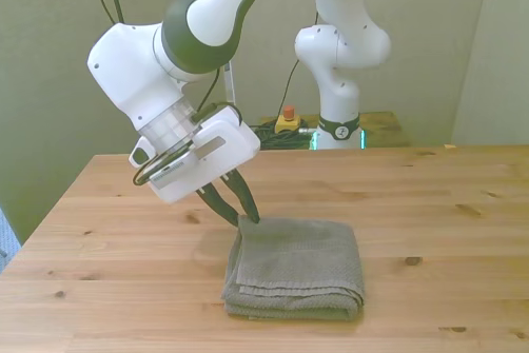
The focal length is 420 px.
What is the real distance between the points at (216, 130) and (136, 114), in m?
0.11
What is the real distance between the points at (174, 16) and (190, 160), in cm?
20.9
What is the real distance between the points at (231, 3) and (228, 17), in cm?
2.4
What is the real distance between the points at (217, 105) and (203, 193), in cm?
15.3
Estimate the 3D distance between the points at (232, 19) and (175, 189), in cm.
27.6
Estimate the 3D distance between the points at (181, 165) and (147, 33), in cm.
19.8
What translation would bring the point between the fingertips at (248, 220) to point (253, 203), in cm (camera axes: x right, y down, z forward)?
1.0, -2.9, -1.9
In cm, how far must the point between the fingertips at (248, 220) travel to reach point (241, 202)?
4.5
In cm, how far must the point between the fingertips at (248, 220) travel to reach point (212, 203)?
6.5
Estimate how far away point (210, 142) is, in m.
0.61
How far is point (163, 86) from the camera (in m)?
0.58
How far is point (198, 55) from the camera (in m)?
0.53
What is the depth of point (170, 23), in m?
0.52
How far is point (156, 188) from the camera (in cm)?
67.5
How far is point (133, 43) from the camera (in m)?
0.57
